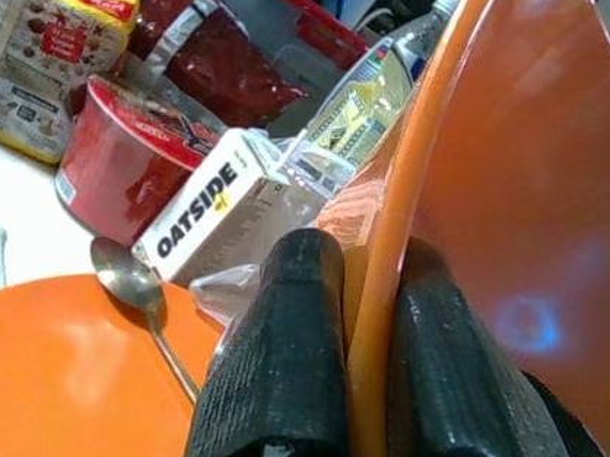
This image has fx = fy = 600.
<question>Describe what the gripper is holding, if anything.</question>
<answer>The gripper's dark fingers are on either side of the rim of a large, shiny orange object, possibly a plate or bowl.</answer>
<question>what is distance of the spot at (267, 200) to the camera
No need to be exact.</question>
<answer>approximately 373 millimeters</answer>
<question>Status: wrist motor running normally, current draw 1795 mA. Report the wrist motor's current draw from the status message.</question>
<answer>The wrist motor's current draw is 1795 mA.</answer>
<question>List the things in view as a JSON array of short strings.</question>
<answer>["metal spoon", "OATSIDE carton", "red tub", "yellow and white package", "dark red bag", "clear plastic packaging", "orange surface", "shiny orange object with a rim", "black gripper fingers"]</answer>
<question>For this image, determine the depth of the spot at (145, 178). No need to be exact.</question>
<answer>approximately 397 millimeters</answer>
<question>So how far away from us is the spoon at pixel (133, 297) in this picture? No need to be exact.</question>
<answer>approximately 351 millimeters</answer>
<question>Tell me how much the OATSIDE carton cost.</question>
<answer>I can't tell the carton's price from this photo.</answer>
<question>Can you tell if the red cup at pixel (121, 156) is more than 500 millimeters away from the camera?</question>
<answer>no</answer>
